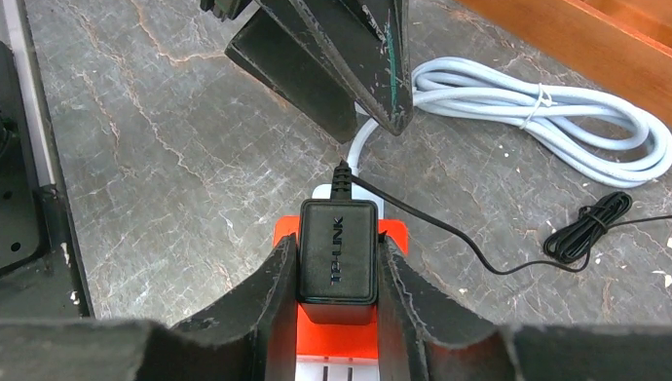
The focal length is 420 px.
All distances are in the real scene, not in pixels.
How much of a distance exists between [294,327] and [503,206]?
20.6cm

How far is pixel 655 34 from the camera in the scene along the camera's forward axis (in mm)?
324

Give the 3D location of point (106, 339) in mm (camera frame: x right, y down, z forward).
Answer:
(-19, 12, 34)

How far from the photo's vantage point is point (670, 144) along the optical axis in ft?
0.86

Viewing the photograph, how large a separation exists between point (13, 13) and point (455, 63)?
1.203ft

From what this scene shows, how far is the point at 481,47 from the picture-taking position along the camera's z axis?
32.9 centimetres

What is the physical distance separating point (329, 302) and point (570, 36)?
288mm

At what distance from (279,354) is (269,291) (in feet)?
0.04

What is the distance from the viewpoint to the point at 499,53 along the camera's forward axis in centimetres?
32.8

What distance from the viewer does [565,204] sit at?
10.86 inches

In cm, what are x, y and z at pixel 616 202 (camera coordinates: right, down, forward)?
(17.9, 0.7, 26.3)

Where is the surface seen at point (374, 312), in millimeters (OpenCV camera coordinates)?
(13, 41, 141)

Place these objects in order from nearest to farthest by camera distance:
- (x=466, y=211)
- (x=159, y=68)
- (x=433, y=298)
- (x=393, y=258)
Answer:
1. (x=433, y=298)
2. (x=393, y=258)
3. (x=466, y=211)
4. (x=159, y=68)

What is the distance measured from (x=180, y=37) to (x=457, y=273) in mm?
280

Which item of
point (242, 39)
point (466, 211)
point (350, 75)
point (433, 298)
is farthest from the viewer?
point (466, 211)

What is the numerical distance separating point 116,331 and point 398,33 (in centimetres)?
15.4

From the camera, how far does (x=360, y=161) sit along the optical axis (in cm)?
29.4

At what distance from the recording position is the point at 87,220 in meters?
0.28

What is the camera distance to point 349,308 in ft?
0.43

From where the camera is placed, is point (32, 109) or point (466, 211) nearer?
point (466, 211)

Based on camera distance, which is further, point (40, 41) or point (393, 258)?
point (40, 41)

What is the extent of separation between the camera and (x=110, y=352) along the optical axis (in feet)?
0.11

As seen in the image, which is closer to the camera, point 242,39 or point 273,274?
point 273,274
